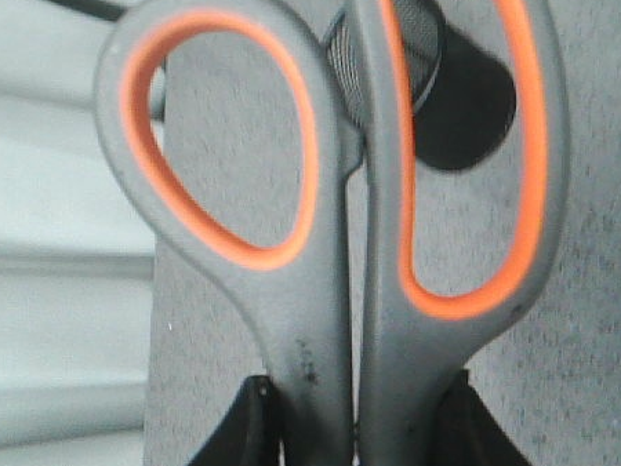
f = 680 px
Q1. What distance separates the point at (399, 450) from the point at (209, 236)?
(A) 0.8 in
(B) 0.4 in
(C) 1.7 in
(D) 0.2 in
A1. C

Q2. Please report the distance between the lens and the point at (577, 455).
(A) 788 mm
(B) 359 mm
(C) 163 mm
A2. B

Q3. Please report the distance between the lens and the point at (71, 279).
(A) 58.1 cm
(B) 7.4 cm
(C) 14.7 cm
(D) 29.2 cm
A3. A

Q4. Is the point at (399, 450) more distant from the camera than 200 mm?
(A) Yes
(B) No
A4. B

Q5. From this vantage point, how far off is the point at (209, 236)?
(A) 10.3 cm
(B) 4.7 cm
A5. A

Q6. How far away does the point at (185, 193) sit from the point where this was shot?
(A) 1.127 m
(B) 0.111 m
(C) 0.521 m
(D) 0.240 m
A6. B

